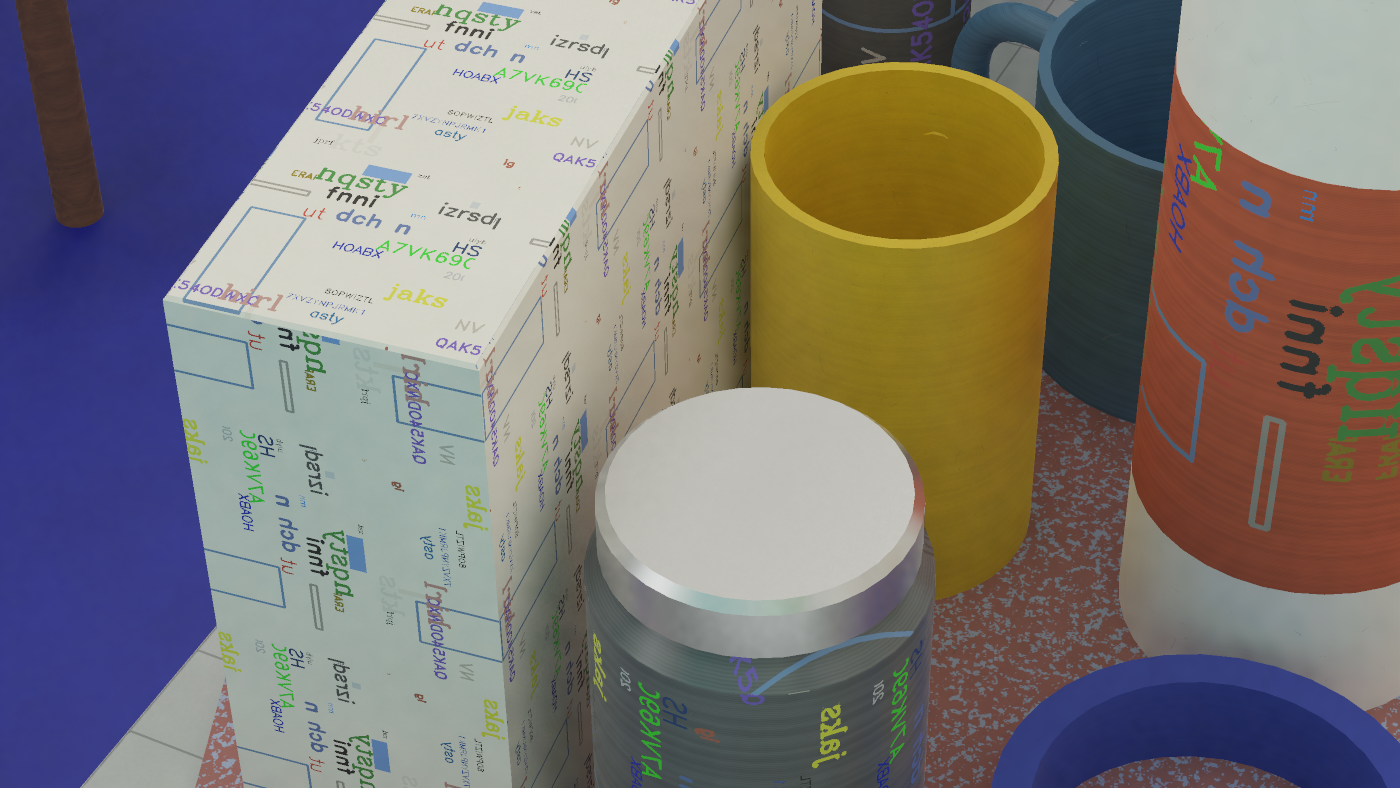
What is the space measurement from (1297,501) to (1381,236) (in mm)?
73

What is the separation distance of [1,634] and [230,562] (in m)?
1.00

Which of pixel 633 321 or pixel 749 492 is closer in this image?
pixel 749 492

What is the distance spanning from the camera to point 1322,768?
66.8 centimetres

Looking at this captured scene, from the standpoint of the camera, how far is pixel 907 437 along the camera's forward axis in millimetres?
686

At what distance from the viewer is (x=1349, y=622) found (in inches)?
26.45

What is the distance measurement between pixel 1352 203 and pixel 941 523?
5.76 inches

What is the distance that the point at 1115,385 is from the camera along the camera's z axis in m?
0.76

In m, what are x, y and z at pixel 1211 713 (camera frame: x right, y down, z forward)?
(0.112, 0.070, 0.674)

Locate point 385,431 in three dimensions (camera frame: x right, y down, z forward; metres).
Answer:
(-0.057, 0.007, 0.558)

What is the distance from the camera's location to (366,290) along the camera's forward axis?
1.823 ft

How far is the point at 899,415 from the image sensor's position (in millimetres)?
681

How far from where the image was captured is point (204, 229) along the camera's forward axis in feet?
5.93

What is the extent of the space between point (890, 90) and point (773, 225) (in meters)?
0.06

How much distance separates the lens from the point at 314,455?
1.866 feet

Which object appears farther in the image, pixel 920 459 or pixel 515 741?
pixel 920 459

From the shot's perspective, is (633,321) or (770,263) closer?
(633,321)
